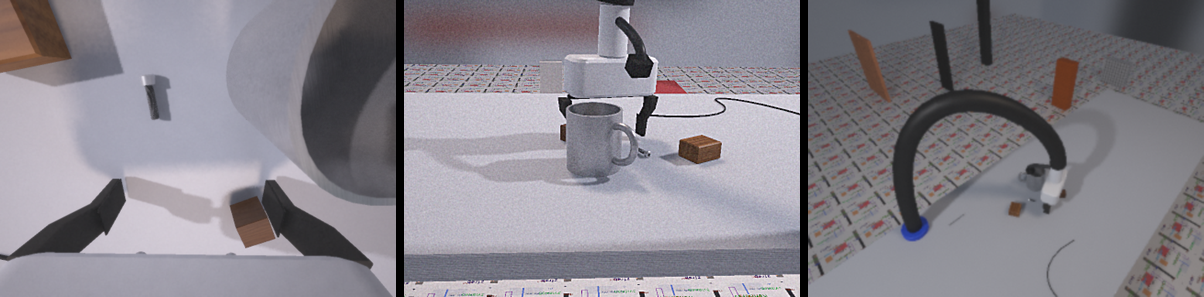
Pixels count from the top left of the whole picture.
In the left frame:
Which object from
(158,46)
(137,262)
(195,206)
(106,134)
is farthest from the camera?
(195,206)

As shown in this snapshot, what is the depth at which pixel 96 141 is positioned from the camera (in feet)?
0.423

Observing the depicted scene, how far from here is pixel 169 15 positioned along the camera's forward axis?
10.0cm

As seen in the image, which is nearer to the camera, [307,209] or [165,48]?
[165,48]

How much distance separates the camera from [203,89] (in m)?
0.117

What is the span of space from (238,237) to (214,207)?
0.046 meters

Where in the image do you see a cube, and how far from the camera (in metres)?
(251, 222), 0.132 metres

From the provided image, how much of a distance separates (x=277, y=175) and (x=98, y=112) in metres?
0.143

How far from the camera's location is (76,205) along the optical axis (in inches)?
5.97

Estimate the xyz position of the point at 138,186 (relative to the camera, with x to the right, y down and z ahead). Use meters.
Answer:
(-0.049, 0.031, 0.146)

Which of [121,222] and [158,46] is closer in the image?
[158,46]

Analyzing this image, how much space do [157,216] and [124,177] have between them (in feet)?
0.151

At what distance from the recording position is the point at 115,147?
0.132 metres

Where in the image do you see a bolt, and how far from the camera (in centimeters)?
[150, 94], 11.1 centimeters

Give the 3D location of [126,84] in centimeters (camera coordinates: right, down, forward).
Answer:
(-4.5, -4.1, 11.4)

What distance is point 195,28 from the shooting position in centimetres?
10.3

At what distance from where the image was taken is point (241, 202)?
0.501 feet

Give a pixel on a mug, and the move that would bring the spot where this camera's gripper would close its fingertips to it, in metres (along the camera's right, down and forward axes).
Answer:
[331,90], offset (0.090, -0.070, -0.023)

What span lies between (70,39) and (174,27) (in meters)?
0.061

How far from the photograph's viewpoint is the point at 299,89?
40mm
